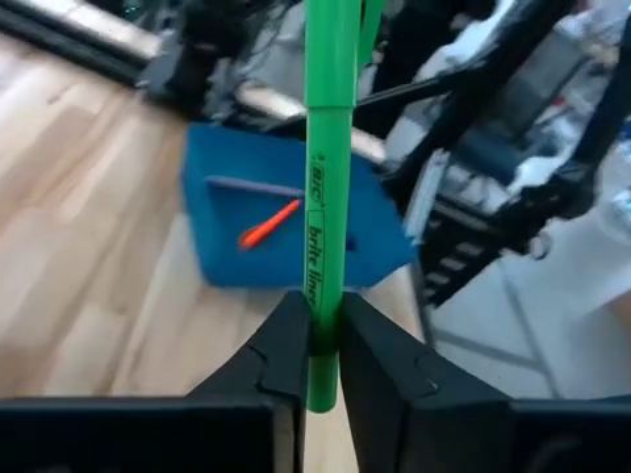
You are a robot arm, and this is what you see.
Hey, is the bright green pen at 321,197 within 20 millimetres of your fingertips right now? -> no
